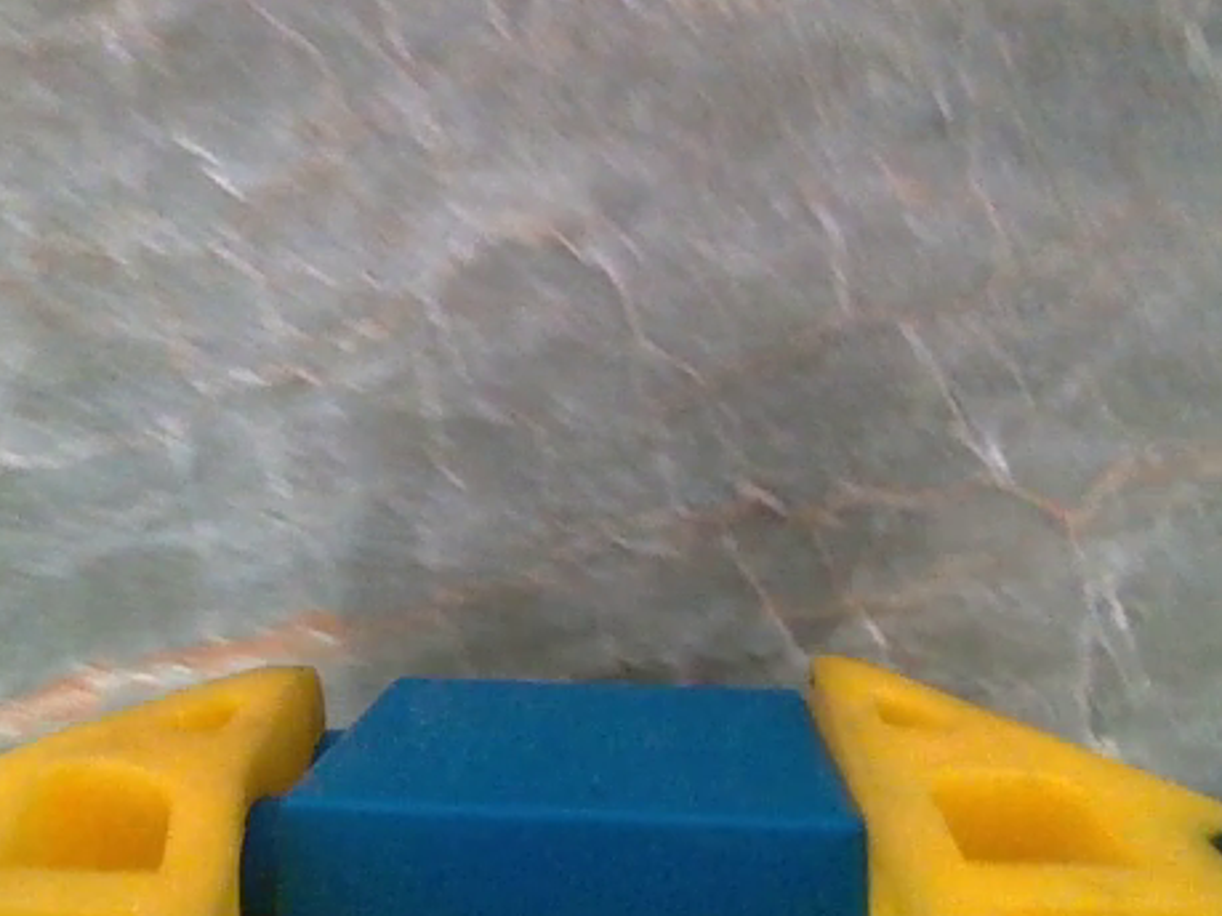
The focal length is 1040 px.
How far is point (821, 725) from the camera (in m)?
0.09
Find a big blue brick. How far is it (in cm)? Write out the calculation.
Pixel: (499, 829)
Edge pixels: (275, 828), (861, 828)
Size in pixels = 861 - 275 = 586 px
True size: about 4.0 cm
Depth = focal length * true size / size in pixels = 1040 * 4.0 / 586 = 7.1 cm
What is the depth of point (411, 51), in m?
0.13
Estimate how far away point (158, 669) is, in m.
0.13
